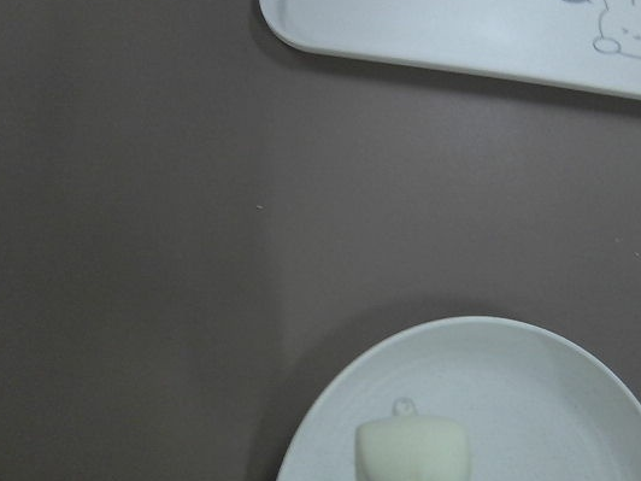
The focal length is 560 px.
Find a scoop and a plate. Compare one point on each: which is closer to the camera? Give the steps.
Scoop: pixel (413, 461), depth: about 12.0 cm
Plate: pixel (611, 12), depth: about 35.8 cm
Compare the depths: 12.0 < 35.8
Answer: scoop
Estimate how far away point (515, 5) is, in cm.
34.9
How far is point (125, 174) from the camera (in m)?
0.289
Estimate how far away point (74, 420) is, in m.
0.257
